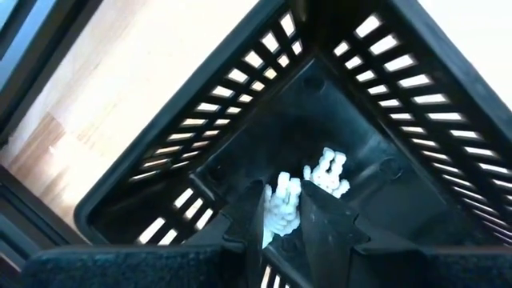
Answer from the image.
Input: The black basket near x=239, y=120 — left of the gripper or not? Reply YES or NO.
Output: YES
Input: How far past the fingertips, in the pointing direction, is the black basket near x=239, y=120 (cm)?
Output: Roughly 1.6 cm ahead of the tips.
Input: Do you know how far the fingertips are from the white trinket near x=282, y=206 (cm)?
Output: approx 0.6 cm
